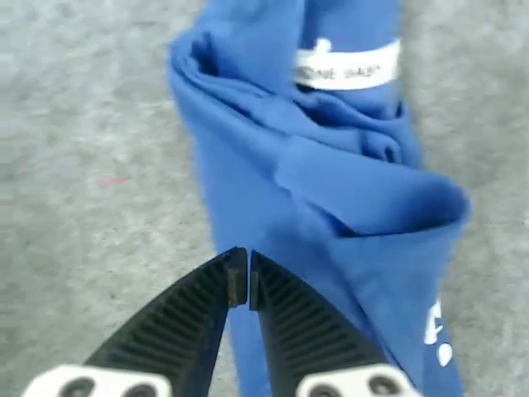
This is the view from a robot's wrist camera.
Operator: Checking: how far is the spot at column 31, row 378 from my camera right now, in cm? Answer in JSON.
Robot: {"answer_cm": 18.9}
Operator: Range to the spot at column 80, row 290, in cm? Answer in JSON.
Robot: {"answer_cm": 17.3}
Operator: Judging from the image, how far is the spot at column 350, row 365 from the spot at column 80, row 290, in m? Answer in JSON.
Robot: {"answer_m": 0.139}
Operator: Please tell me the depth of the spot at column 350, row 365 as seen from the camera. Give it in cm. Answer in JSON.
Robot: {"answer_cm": 8.2}
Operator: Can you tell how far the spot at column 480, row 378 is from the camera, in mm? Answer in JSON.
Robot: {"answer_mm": 203}
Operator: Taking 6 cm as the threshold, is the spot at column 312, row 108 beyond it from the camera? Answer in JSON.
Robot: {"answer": true}
